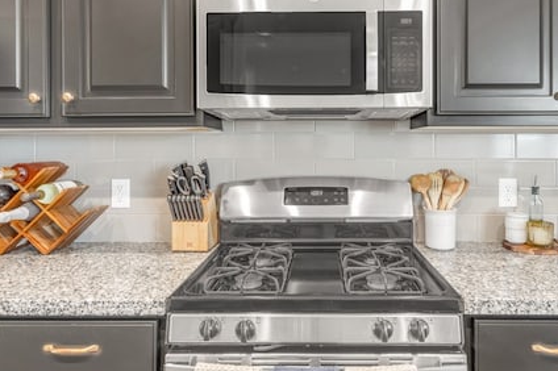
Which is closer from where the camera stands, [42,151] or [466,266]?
[466,266]

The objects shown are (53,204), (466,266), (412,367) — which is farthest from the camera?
(53,204)

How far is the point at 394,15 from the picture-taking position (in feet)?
4.78

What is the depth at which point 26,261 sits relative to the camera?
1.66m

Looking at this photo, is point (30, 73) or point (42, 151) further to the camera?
point (42, 151)

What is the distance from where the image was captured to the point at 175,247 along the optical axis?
1740 mm

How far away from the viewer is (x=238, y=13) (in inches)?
59.3

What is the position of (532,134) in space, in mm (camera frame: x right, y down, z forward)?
(1072, -214, 1808)

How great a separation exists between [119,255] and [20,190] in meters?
0.45

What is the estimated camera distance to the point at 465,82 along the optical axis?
4.88ft

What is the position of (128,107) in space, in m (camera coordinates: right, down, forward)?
(-0.52, -0.27, 1.58)

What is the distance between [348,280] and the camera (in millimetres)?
1301

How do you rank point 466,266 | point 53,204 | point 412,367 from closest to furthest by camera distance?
point 412,367 → point 466,266 → point 53,204

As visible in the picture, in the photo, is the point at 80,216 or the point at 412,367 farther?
the point at 80,216

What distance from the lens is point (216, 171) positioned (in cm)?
193

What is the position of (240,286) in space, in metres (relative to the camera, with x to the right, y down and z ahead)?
(-0.11, 0.30, 1.31)

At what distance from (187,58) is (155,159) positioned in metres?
0.56

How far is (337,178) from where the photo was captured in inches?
71.7

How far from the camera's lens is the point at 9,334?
4.01ft

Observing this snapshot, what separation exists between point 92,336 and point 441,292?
93 cm

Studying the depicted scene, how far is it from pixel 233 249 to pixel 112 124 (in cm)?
63

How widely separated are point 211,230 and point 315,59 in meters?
0.77

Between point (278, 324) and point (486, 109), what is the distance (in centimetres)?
100
